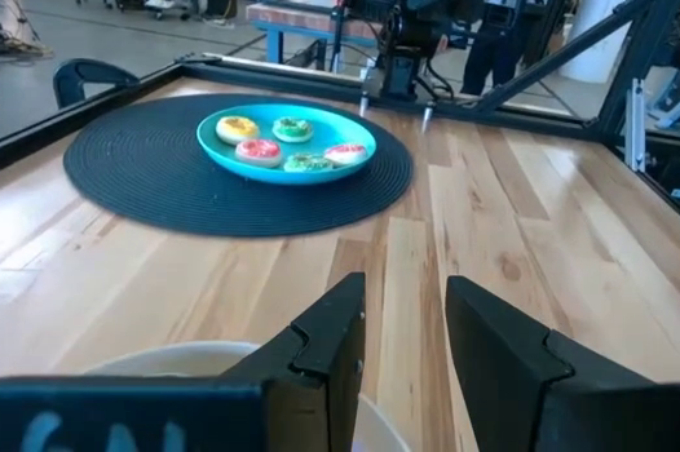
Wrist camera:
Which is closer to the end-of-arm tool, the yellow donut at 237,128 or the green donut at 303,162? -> the green donut
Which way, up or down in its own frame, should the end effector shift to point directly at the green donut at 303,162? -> down
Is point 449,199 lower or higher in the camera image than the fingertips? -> higher
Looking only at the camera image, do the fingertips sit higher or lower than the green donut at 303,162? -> lower
